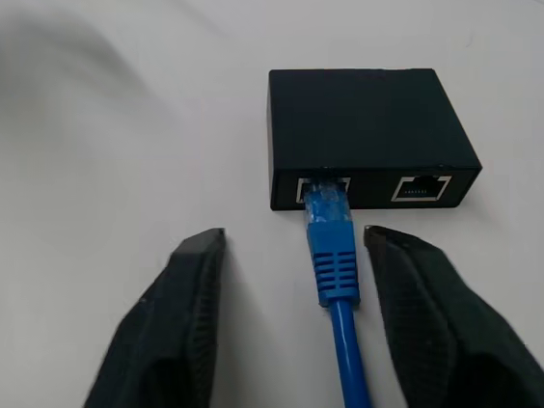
<question>Find the box and give the pixel.</question>
<answer>(363, 133)</answer>
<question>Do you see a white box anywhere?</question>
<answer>no</answer>
<question>What's the camera depth reading for the point at (412, 158), in inches?</question>
<answer>The depth is 4.1 inches.</answer>
<question>How far would I have to move to get from the point at (409, 104) to the point at (222, 223) in a straight line, in inches?</question>
<answer>2.7 inches</answer>
